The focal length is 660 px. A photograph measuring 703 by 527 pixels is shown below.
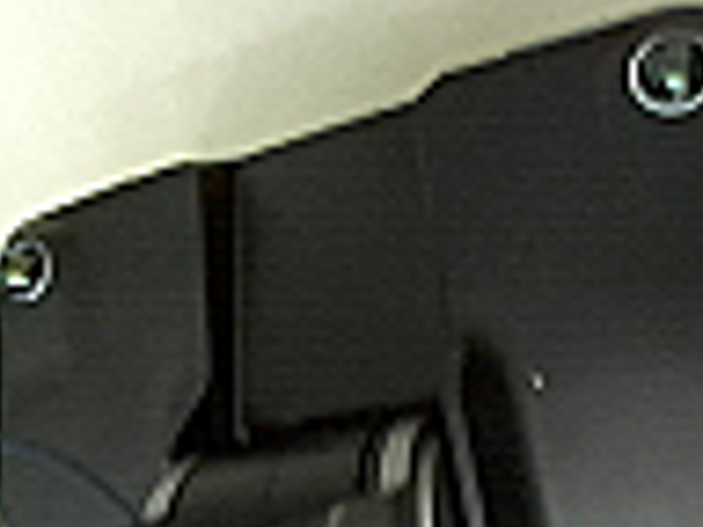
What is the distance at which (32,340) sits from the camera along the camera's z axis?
1.978 feet

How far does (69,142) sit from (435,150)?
692mm

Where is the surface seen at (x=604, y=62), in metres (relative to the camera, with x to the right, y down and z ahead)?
(0.165, -0.133, 0.415)

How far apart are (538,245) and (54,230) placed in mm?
420

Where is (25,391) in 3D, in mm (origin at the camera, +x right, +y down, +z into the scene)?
(-268, 107, 597)

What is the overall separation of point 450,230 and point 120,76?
67.9cm

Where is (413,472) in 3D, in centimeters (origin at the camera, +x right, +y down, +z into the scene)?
(3.3, 11.0, 34.6)

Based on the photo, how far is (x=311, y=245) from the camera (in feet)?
1.777

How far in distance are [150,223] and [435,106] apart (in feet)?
0.849

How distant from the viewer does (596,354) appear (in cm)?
39.0

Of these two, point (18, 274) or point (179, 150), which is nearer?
point (18, 274)

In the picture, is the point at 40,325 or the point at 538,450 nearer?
the point at 538,450

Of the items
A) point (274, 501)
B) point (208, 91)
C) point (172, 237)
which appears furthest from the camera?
point (208, 91)

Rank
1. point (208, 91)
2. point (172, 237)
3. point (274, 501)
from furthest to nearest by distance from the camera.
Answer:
point (208, 91) > point (172, 237) > point (274, 501)

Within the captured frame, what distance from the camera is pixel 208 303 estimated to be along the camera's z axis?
0.532m

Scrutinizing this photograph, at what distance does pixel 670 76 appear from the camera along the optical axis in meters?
0.392

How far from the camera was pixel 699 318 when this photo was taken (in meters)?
0.372

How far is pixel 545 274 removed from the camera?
41.0 centimetres

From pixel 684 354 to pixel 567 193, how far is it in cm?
12.3

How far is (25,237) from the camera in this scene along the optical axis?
61.8cm

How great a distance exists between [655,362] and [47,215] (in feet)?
1.704

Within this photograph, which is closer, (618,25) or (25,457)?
(618,25)

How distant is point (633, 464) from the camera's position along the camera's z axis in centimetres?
37.1
